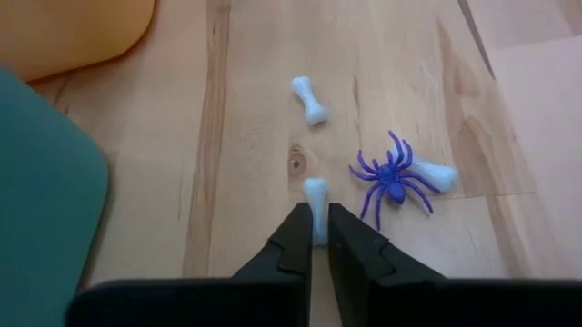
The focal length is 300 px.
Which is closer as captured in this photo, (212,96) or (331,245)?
(331,245)

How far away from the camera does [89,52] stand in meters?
0.16

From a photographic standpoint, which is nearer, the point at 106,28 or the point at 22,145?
the point at 22,145

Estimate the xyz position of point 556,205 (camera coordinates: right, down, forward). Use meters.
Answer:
(0.088, 0.013, 0.097)

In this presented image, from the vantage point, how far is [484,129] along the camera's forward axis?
0.11m

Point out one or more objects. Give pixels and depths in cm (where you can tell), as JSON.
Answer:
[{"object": "white bone", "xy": [316, 208]}, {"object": "purple spider", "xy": [392, 178], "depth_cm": 11.0}]

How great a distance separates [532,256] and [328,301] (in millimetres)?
67

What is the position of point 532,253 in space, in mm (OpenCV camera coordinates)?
(77, 28, 94)

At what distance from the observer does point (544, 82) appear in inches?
4.48

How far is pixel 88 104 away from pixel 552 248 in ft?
0.72

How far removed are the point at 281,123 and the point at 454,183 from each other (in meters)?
0.07

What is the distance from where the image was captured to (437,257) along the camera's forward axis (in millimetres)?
99

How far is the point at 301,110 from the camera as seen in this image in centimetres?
13.4

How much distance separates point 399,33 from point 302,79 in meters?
0.05

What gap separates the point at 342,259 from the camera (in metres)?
0.08

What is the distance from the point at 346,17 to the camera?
0.488 ft

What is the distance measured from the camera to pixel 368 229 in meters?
0.08

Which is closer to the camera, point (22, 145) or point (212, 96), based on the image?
point (22, 145)
